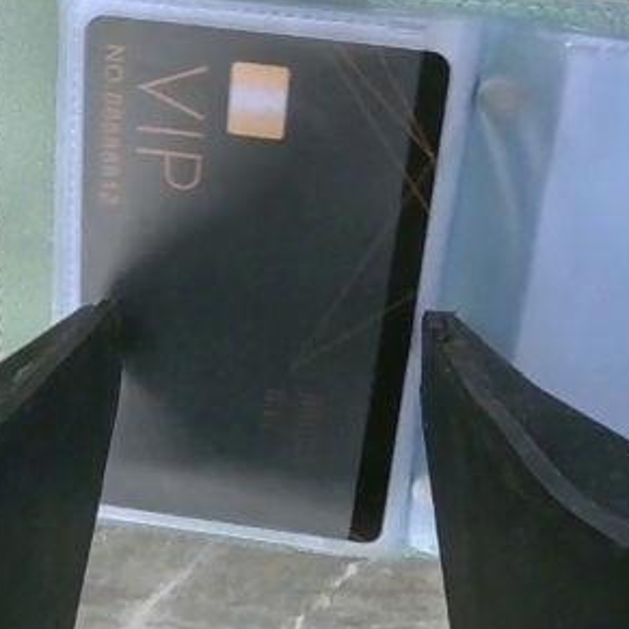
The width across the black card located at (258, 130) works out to 0.06m.
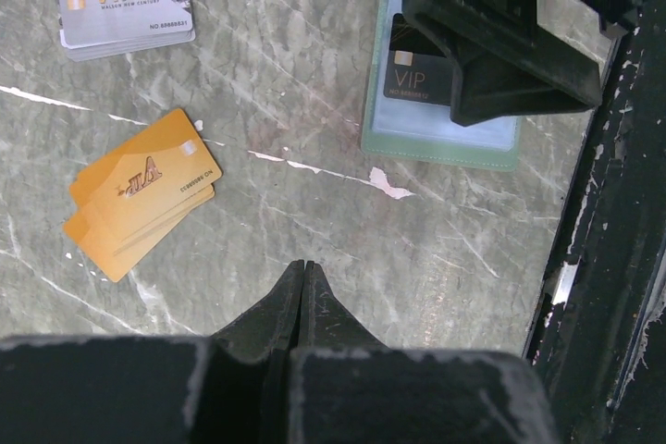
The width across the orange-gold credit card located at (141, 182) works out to 0.06m.
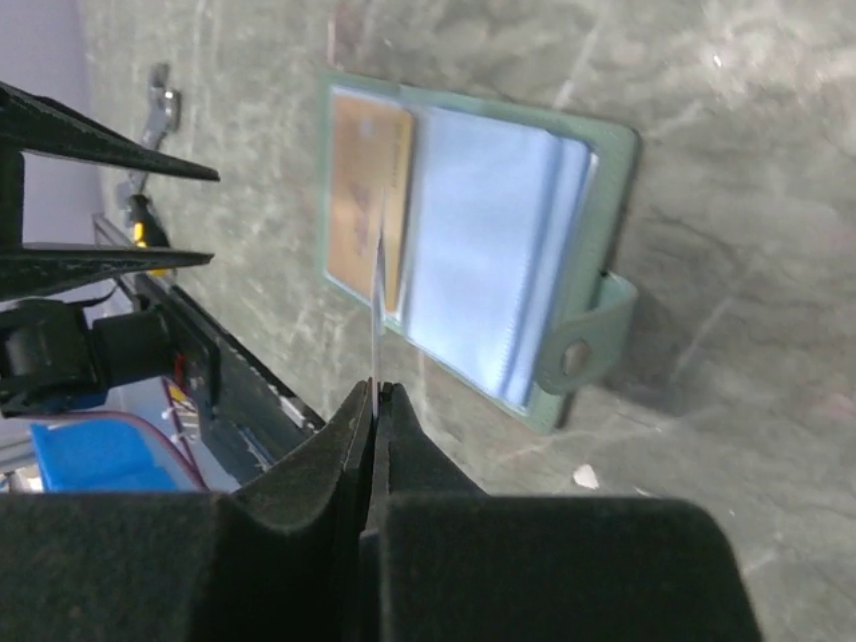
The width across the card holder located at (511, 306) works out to 0.10m.
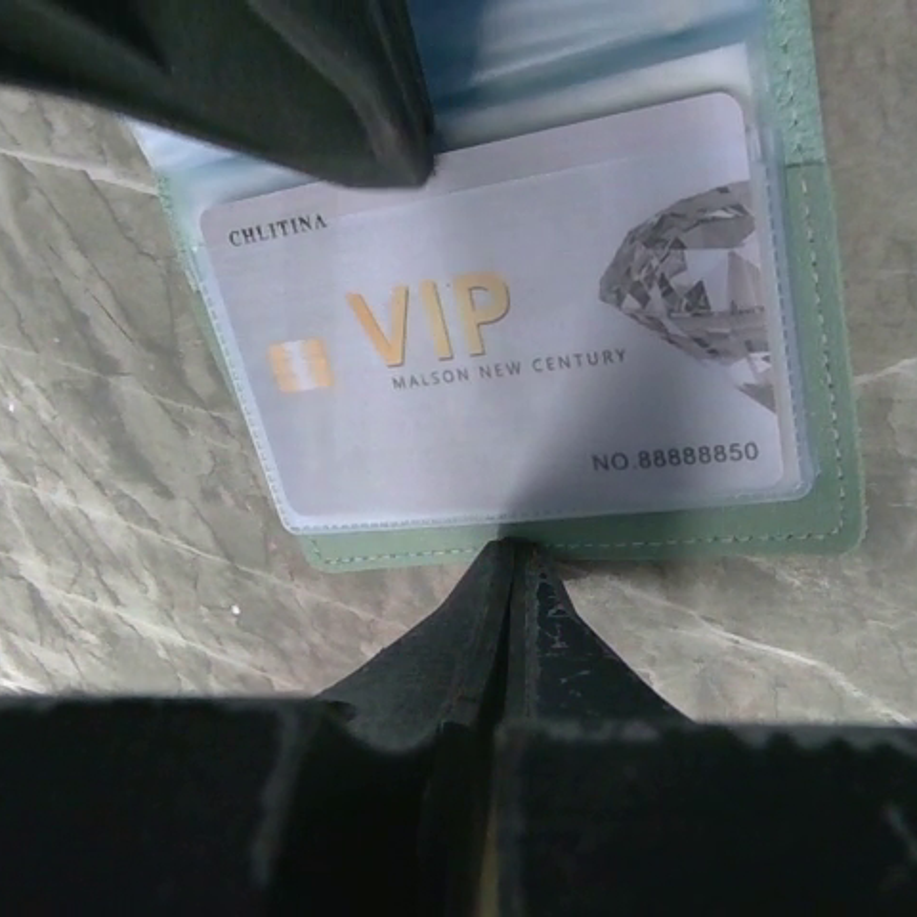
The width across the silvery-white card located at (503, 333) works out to 0.06m.
